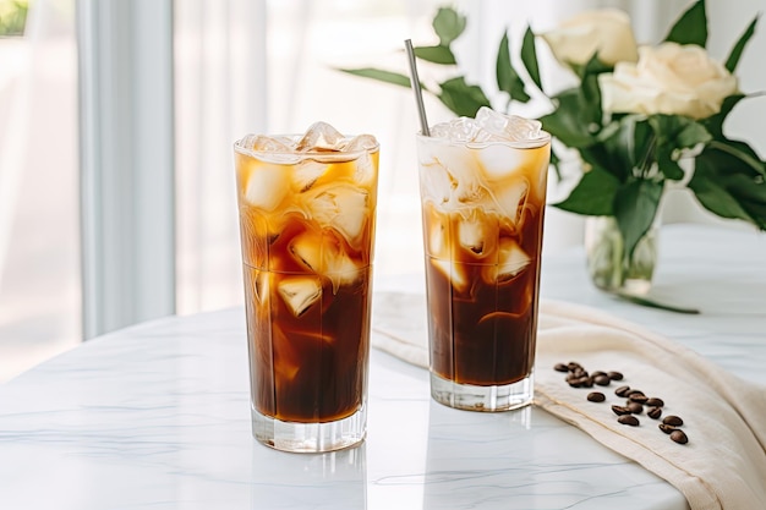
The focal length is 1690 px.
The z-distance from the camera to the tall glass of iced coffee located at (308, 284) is 830 mm.
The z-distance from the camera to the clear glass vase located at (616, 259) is 1198 mm.
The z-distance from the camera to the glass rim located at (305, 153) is 812 mm.
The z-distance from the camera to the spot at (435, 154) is 884 mm.
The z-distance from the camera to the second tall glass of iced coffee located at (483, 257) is 895 mm.
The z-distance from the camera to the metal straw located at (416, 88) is 897 mm.
